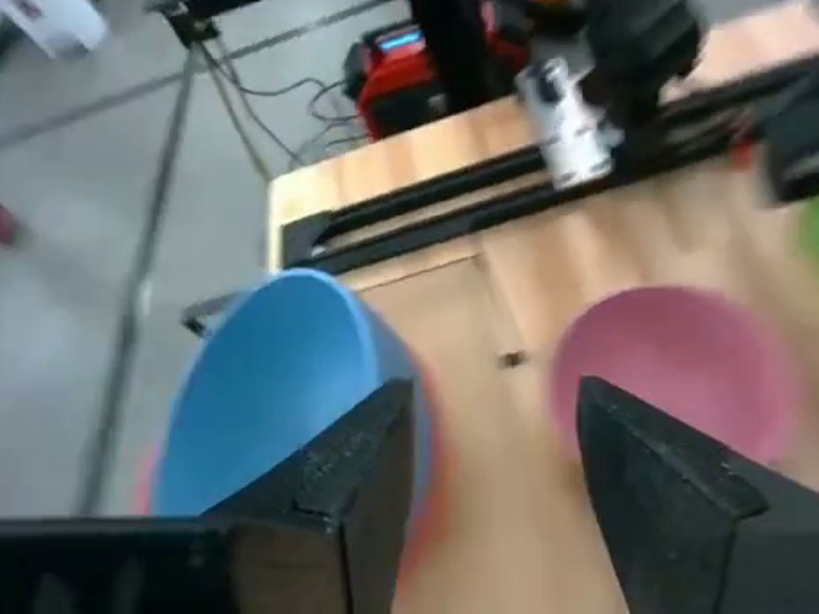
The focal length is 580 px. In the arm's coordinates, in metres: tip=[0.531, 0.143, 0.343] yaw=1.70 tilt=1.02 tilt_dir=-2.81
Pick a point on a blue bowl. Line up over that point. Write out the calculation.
Blue bowl: pixel (271, 392)
Spot straight below the gripper: below the picture
Offset right in the picture ≈ -0.145 m
Offset up in the picture ≈ 0.086 m
Picture right, in the arm's axes = (cos(yaw), sin(yaw)) = (cos(1.70), sin(1.70)) = (-0.129, 0.992)
Picture up, in the arm's axes = (-sin(yaw), cos(yaw)) = (-0.992, -0.129)
Move = offset right × picture right + offset up × picture up = -0.145 × (-0.129, 0.992) + 0.086 × (-0.992, -0.129) = (-0.067, -0.155) m
New position = tip + move = (0.531, 0.143) + (-0.067, -0.155) = (0.464, -0.012) m
Distance to move = √((-0.067)² + (-0.155)²) = 0.169 m
Lined up to begin with (within 0.02 m)? 0.169 ≥ 0.02, so no
